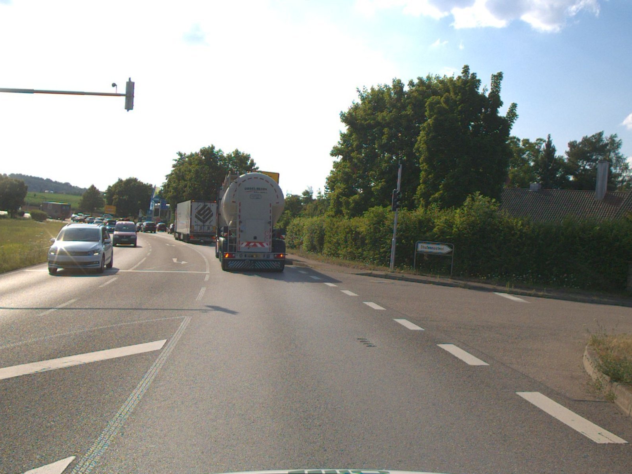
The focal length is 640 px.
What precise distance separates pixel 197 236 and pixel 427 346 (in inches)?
2090

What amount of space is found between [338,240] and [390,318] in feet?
71.4

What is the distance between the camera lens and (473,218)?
27.3 metres

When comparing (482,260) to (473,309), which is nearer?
(473,309)

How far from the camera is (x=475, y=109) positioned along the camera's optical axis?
31.1 m

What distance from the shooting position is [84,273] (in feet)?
71.5

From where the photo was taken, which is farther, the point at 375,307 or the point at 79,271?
the point at 79,271

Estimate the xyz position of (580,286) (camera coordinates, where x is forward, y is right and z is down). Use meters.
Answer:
(24.74, 10.19, 1.81)

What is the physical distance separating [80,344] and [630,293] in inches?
857

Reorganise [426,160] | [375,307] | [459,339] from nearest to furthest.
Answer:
[459,339] → [375,307] → [426,160]

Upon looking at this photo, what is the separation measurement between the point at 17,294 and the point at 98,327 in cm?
639

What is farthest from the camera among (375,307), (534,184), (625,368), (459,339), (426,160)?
(534,184)

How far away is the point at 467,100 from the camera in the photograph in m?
31.3

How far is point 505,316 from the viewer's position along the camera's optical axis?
14.0 meters

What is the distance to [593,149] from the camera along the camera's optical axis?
230ft

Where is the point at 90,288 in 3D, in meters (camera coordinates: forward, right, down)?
(16.65, -5.92, 1.30)

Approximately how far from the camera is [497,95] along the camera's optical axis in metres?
31.5

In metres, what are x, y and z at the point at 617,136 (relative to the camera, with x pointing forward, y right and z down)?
(73.10, 34.23, -10.86)

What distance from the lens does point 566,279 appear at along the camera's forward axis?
25.1 meters

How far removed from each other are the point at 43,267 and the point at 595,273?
21338 millimetres

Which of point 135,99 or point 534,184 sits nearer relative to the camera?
point 135,99

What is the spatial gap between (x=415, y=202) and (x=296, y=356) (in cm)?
2526

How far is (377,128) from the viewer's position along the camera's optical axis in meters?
37.5
